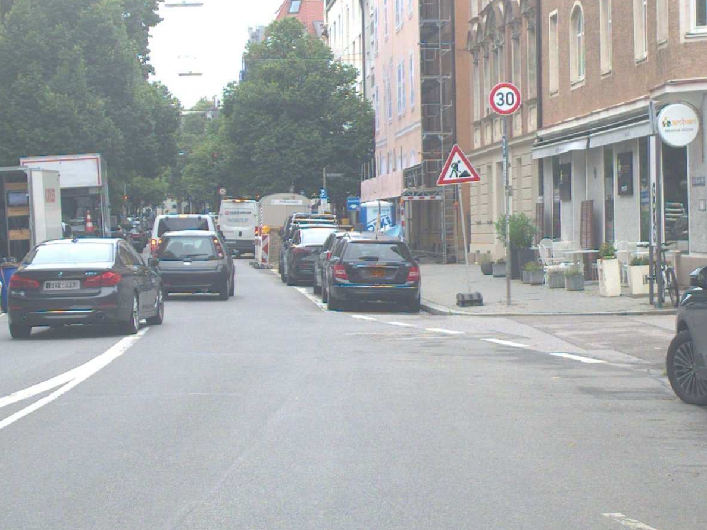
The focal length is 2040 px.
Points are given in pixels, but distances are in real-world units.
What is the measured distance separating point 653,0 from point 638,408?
26.1 meters

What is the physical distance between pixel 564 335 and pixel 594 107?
2249 centimetres

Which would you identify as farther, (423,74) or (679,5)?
(423,74)

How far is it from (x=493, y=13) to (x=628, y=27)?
887 inches

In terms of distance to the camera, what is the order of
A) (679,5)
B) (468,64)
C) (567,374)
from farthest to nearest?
(468,64) → (679,5) → (567,374)

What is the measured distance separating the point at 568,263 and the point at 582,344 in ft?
81.2

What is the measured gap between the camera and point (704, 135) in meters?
37.2

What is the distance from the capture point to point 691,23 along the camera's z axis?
37434mm

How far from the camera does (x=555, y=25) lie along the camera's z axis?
2202 inches

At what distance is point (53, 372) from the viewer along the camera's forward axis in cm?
2272

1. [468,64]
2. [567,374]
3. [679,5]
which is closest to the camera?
[567,374]

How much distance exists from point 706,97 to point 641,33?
6.89 m

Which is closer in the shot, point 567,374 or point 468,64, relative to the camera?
point 567,374

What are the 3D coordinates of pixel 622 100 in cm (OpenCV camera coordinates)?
(615, -373, 4656)

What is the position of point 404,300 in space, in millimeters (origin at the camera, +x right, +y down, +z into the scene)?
(965, 664, 38062)

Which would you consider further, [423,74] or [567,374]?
[423,74]

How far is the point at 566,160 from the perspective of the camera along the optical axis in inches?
2146

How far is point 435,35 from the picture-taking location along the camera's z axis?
74603 mm

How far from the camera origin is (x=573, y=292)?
135 ft

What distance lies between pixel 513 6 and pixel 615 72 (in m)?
15.0

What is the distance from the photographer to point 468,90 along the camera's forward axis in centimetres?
7671

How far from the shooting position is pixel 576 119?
172 feet

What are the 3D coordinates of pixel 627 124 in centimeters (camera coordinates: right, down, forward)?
(618, -315, 4605)
